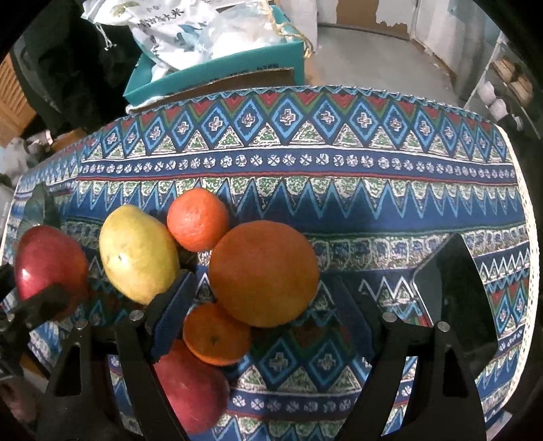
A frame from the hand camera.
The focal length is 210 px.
how far away is the orange at x=265, y=271 from the camera in this shot
104 millimetres
How far from the orange at x=265, y=271 is point x=329, y=391?
119 millimetres
Need the closer of point x=110, y=164 and point x=249, y=361 to the camera.
Point x=249, y=361
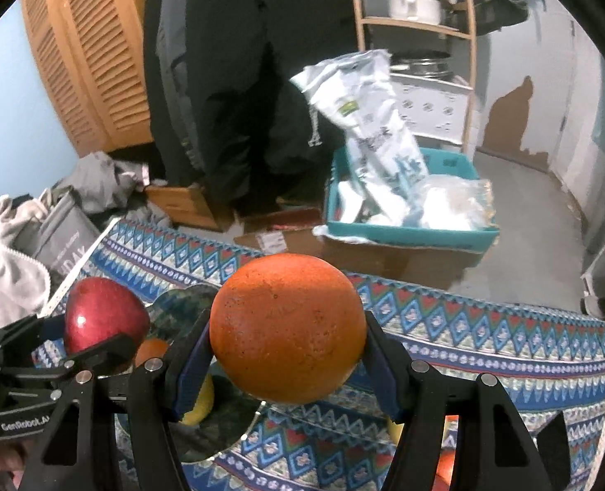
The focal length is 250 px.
how far away is the orange at x=287, y=328 from the camera in this shot
81 millimetres
How far from the orange at x=287, y=328 is the teal crate at x=411, y=231?
402 millimetres
Need the closer of point x=157, y=253 and point x=258, y=125 to the camera.
Point x=157, y=253
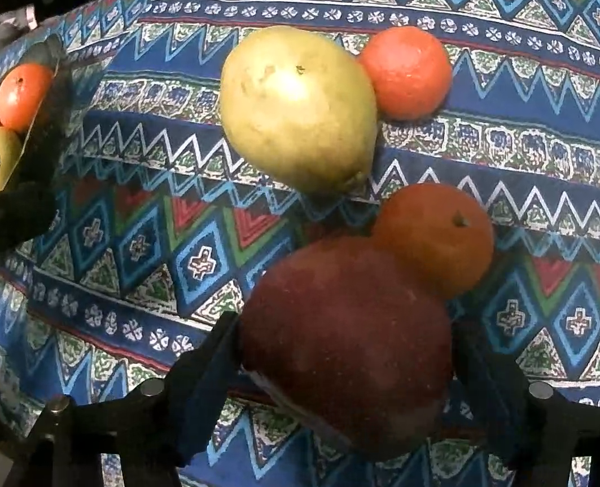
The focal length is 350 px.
how far away is point x=333, y=339 from the camera in this shot
82 millimetres
How far from the orange at x=437, y=239 is the patterned tablecloth at x=587, y=103?
149 millimetres
Need the closer of the patterned tablecloth at x=587, y=103 and the yellow-green pear at x=299, y=109 to the camera.
The yellow-green pear
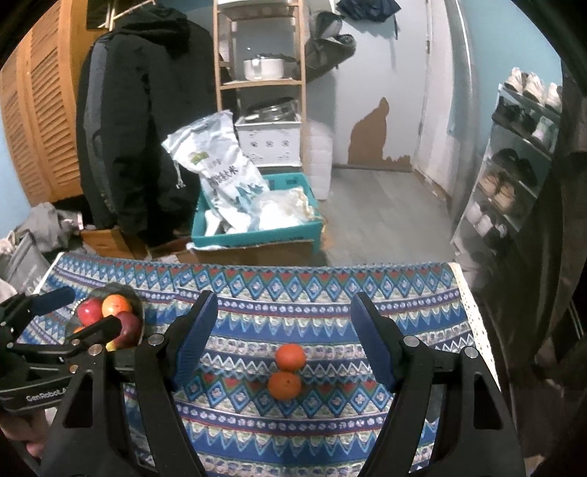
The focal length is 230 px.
how far away is the cloth at x=330, y=304 from the camera in this shot
391 millimetres
How far from the cloth at x=330, y=304 is point x=121, y=341?
375 millimetres
Need the closer of point x=241, y=412 and point x=298, y=311 to the camera.
Point x=241, y=412
